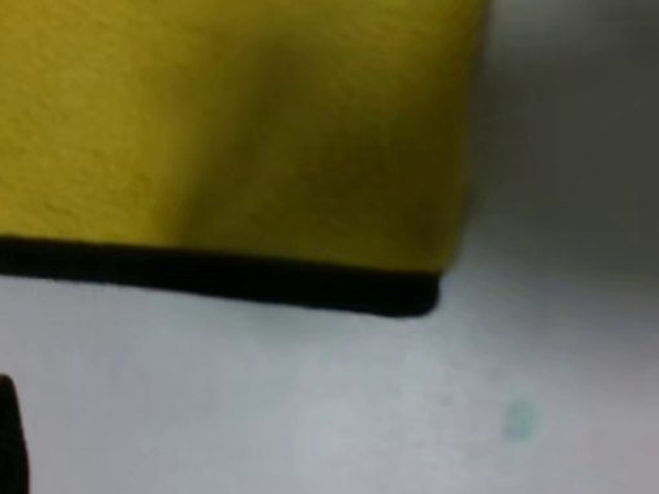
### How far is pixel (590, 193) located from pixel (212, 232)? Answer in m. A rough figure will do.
My estimate is 0.08 metres.

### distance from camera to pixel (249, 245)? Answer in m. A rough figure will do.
Roughly 0.18 metres from the viewpoint.

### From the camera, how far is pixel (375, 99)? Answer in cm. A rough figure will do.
Close to 16 centimetres.

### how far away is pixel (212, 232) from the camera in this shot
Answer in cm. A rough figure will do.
The camera is 18 centimetres from pixel (212, 232).

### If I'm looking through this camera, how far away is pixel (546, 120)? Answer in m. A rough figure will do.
Estimated at 0.16 metres.

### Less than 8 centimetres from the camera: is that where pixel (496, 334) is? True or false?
False

